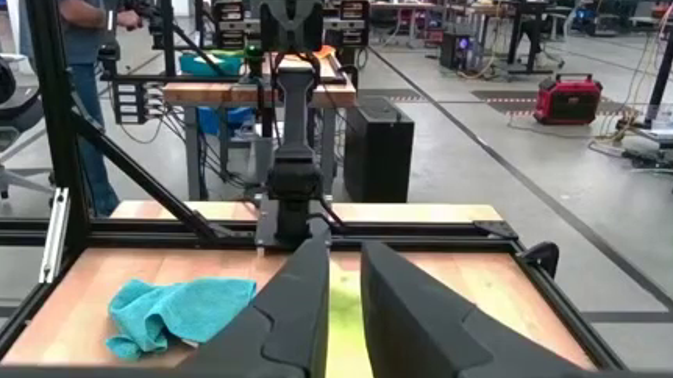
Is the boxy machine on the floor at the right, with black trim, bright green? No, the boxy machine on the floor at the right is red with black trim.
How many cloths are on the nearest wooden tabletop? one
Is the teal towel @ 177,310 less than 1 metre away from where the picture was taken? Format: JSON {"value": true}
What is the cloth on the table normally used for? wiping or drying things
